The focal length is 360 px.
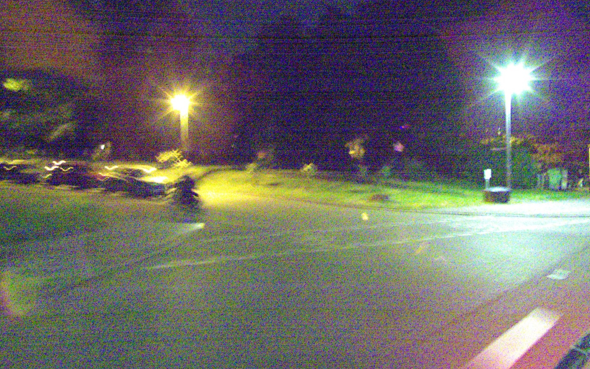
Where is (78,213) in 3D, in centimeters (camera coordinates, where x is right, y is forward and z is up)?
(-611, 1017, -78)

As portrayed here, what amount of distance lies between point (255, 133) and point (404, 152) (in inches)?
537

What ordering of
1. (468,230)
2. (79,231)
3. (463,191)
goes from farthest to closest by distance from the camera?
(463,191), (468,230), (79,231)

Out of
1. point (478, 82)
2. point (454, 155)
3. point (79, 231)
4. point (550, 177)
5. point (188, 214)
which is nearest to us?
point (79, 231)

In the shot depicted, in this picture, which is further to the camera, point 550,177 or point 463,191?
point 550,177

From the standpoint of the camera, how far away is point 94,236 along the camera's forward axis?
25.5ft

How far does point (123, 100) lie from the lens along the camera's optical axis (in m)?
39.3

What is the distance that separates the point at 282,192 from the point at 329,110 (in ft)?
43.1

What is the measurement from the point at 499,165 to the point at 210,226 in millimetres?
26360

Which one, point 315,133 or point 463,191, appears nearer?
point 463,191

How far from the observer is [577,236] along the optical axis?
334 inches

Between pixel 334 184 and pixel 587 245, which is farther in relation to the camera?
pixel 334 184

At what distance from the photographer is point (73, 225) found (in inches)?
348

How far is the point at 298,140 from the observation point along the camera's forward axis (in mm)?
32328

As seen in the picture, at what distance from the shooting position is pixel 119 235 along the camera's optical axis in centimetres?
794

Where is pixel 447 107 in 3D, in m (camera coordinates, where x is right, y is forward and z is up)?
(10.94, 25.48, 5.28)

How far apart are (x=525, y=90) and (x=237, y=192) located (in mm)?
23667

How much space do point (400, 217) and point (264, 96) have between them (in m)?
22.9

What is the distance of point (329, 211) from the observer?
12.9 meters

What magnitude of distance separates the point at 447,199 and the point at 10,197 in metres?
18.0

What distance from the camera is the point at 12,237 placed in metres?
7.56

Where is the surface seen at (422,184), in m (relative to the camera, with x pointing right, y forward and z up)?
(8.99, 25.23, 0.00)

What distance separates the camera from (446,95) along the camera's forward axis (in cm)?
2537
